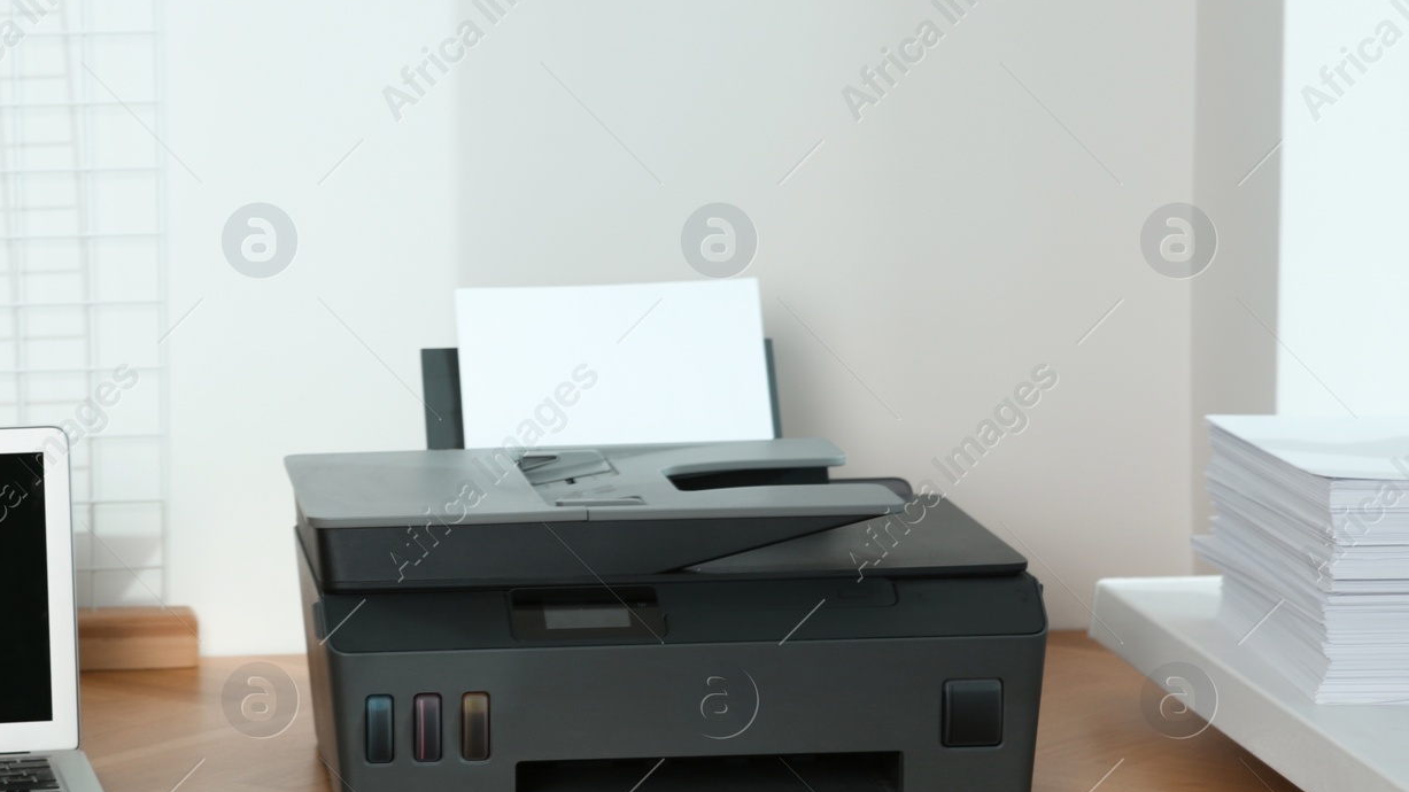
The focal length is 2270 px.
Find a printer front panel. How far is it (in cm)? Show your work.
Position in the image: (679, 713)
Edges: (320, 740), (1037, 719)
Apparent span = sqrt((1037 - 320)^2 + (740 - 719)^2) = 717 px
True span: about 43.2 cm
Depth = focal length * true span / apparent span = 2270 * 43.2 / 717 = 136.8 cm
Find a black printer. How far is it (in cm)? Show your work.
Position in the image: (656, 643)
Edges: (309, 621), (1042, 666)
Apparent span = sqrt((1042 - 309)^2 + (666 - 621)^2) = 734 px
True span: about 44.4 cm
Depth = focal length * true span / apparent span = 2270 * 44.4 / 734 = 137.3 cm
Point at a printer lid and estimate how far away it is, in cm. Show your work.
Position in the image: (585, 487)
Edges: (297, 487), (893, 492)
Apparent span = sqrt((893 - 297)^2 + (492 - 487)^2) = 596 px
True span: about 37.3 cm
Depth = focal length * true span / apparent span = 2270 * 37.3 / 596 = 142.1 cm
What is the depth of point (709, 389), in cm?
163.4
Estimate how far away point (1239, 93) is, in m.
1.721
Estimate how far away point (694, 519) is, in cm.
134.6
